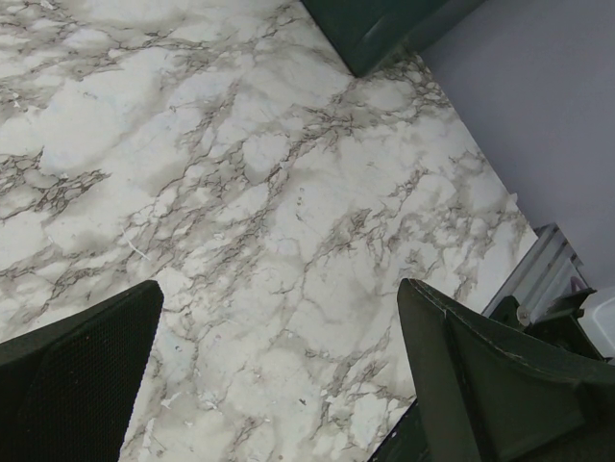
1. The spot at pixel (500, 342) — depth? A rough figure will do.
4 inches
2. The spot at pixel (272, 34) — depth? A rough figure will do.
22 inches
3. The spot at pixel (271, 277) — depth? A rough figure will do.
17 inches
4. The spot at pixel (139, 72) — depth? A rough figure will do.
17 inches
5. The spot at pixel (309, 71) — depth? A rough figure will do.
22 inches
